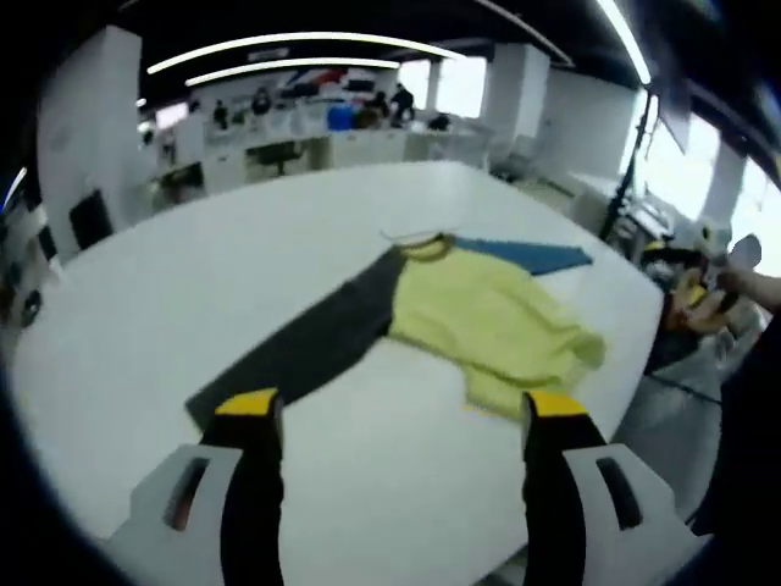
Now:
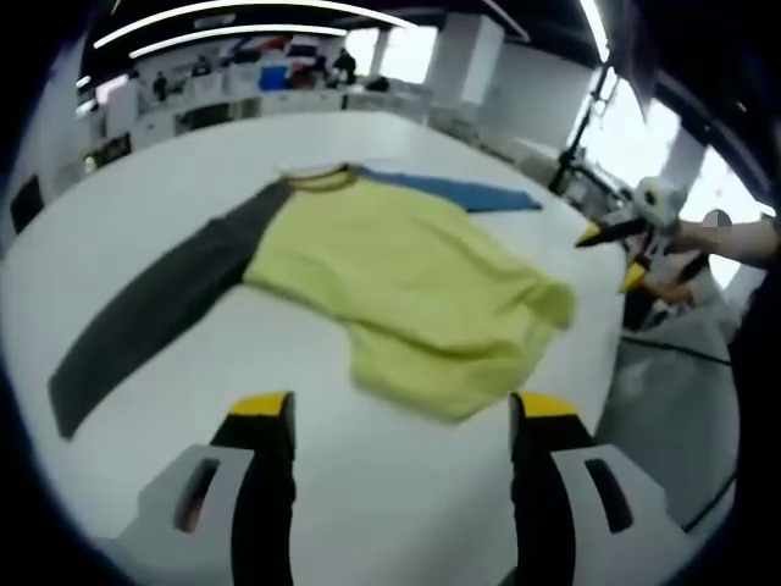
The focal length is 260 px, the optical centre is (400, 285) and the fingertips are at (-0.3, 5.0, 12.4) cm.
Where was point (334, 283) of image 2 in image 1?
[448, 336]
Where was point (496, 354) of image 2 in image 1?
[548, 384]
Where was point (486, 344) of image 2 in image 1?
[542, 378]
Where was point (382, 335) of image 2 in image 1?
[484, 371]
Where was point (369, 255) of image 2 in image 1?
[469, 316]
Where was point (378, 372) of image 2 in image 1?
[483, 397]
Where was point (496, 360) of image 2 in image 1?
[548, 387]
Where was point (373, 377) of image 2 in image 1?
[480, 401]
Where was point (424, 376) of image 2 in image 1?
[509, 399]
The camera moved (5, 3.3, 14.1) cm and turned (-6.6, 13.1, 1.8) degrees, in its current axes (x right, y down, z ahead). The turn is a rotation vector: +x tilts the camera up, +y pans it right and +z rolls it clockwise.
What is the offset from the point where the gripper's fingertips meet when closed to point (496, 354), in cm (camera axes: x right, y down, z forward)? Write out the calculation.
Match in image 1: (548, 384)
Lens distortion: too large to triangulate
Depth: about 20.4 cm
Right of the camera: about 8.0 cm
Down from the camera: about 5.9 cm
Offset = (right, down, depth) - fingertips = (8.0, 5.9, 20.4) - (-0.3, 5.0, 12.4) = (8.3, 0.9, 8.0) cm
Is that point where the fingertips would close? no
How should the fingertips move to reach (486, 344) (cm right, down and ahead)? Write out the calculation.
Match in image 1: (542, 378)
Lens distortion: too large to triangulate
Depth: about 20.6 cm
Right of the camera: about 7.2 cm
Down from the camera: about 5.0 cm
Offset = (right, down, depth) - fingertips = (7.2, 5.0, 20.6) - (-0.3, 5.0, 12.4) = (7.5, 0.0, 8.2) cm
Is that point where the fingertips would close? no
